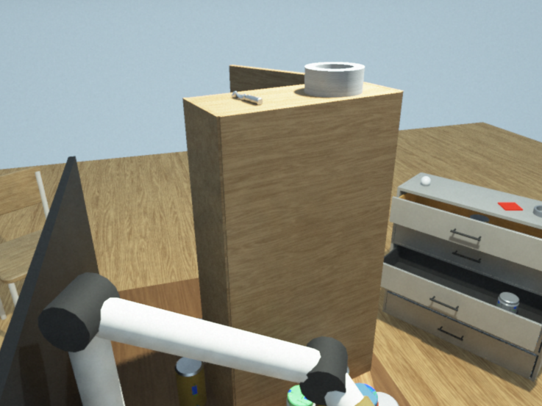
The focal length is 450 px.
[INFO] sensor-to-can @ [190, 384] distance: 40.1 inches
[INFO] the spot at [352, 241] to the can @ [190, 384] dist: 19.4 inches
[INFO] the spot at [312, 66] ↔ the spot at [233, 376] distance: 25.7 inches
[INFO] the spot at [184, 393] camera distance: 40.6 inches
